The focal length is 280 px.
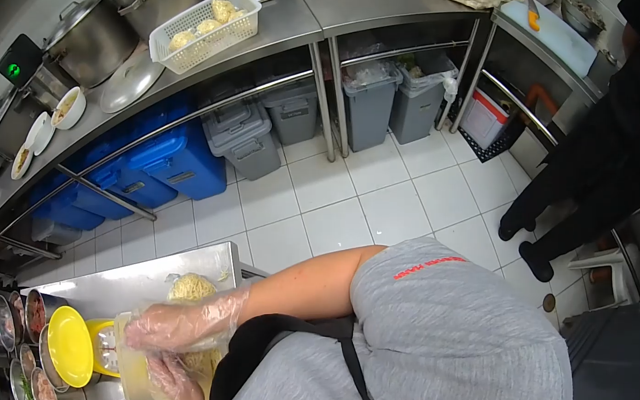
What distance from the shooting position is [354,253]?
12.07 inches

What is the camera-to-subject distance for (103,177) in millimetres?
1032

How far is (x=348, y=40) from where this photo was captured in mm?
1119

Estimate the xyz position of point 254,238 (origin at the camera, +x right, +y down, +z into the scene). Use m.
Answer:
(-0.339, 0.199, 1.425)

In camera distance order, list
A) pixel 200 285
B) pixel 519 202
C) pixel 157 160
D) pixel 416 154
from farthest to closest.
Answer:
1. pixel 416 154
2. pixel 519 202
3. pixel 157 160
4. pixel 200 285

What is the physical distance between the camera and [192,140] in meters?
1.090

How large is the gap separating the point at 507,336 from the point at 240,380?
0.234 meters

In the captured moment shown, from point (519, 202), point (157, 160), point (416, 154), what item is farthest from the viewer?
point (416, 154)

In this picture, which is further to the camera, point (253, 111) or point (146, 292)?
point (253, 111)

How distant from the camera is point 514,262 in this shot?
3.882ft

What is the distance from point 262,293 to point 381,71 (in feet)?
3.442

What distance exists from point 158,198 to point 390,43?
147.6 centimetres

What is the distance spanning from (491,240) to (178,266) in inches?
54.92

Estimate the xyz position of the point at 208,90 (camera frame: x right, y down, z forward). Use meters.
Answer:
(-0.528, -0.539, 1.224)

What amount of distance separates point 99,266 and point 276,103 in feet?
5.310

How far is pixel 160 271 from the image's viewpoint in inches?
20.95

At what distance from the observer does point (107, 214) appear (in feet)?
4.961

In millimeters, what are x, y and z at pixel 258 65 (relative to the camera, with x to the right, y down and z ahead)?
(-279, -637, 1203)

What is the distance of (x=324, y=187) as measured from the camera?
4.864 feet

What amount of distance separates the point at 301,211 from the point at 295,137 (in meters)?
0.407

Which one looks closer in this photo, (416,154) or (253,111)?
(253,111)

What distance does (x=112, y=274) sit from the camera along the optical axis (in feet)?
1.771

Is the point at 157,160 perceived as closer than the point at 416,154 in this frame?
Yes
